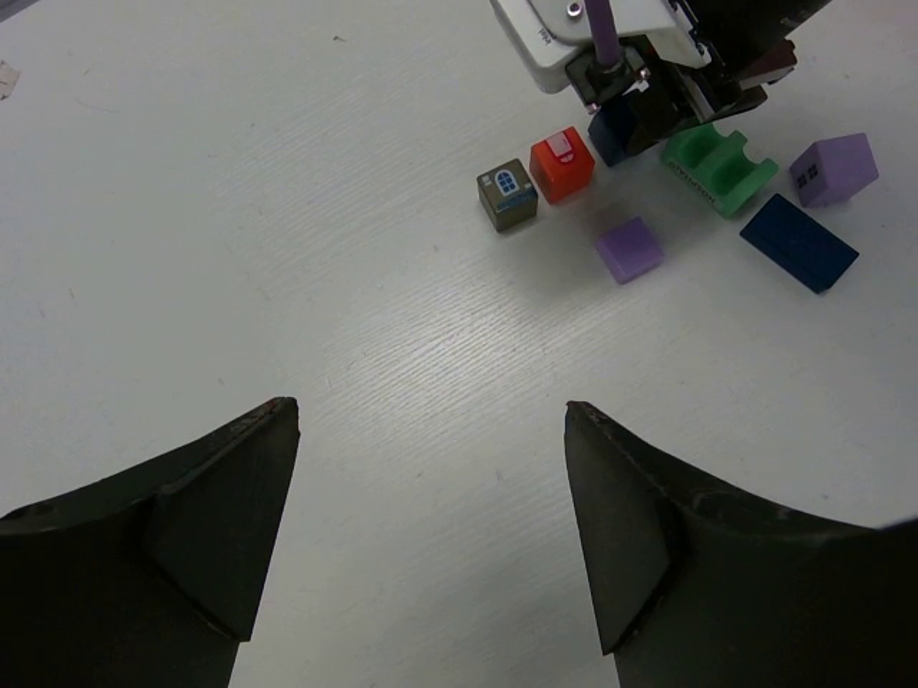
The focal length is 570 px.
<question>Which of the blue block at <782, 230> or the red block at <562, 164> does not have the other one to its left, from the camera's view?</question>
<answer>the red block</answer>
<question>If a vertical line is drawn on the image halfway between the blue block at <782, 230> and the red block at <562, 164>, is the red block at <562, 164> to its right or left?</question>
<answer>left</answer>
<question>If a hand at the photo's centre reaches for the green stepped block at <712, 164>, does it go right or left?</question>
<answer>right</answer>
